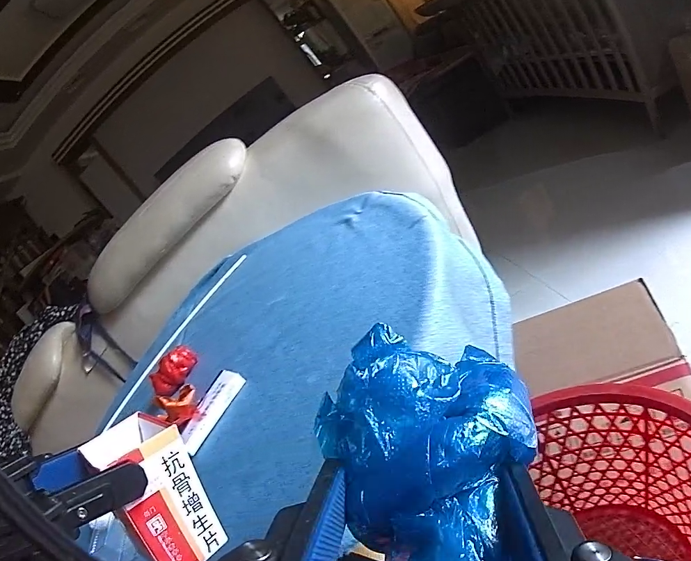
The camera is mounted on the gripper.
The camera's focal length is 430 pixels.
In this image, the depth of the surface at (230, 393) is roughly 44.8 cm.
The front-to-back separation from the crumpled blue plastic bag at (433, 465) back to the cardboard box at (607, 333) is 31.0 cm.
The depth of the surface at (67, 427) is 103.2 cm.
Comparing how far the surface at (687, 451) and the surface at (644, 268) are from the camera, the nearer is the surface at (687, 451).
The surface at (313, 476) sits 27.8 cm from the camera.
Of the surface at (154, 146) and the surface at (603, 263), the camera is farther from the surface at (154, 146).
